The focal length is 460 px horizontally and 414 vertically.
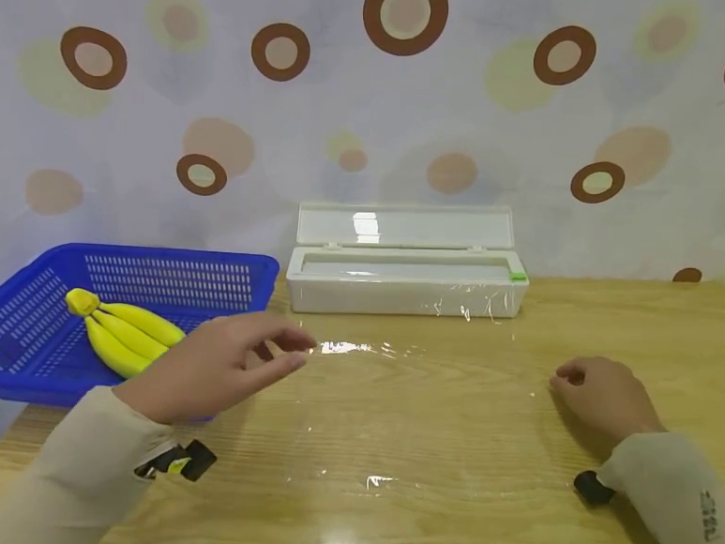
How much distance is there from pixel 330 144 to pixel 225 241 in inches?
9.65

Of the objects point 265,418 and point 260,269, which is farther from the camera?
point 260,269

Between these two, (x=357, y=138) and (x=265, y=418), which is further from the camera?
(x=357, y=138)

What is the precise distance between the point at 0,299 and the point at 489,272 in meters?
0.643

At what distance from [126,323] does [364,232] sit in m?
1.551

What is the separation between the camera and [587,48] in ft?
1.888

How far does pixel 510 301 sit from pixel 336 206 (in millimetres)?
306

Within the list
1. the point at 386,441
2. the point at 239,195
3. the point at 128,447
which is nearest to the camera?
the point at 128,447

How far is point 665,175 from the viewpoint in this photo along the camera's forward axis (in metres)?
0.667

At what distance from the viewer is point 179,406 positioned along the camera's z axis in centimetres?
34.0

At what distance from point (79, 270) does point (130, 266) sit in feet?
0.246

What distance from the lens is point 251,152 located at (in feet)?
2.181

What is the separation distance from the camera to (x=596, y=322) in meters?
0.683

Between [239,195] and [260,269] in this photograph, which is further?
[239,195]

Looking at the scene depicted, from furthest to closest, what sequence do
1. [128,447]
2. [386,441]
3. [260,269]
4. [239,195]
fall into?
[239,195] → [260,269] → [386,441] → [128,447]

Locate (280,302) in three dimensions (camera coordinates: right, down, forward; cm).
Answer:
(-12.4, 5.1, 70.7)

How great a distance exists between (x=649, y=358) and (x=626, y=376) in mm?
153

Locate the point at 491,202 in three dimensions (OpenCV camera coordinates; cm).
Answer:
(20.0, -11.9, 71.9)

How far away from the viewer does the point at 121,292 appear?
0.677 meters

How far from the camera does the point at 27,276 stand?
2.064 feet

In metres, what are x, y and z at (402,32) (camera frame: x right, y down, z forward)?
(0.049, -0.322, 0.556)

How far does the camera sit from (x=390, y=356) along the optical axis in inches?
24.73

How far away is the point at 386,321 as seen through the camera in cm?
69.3
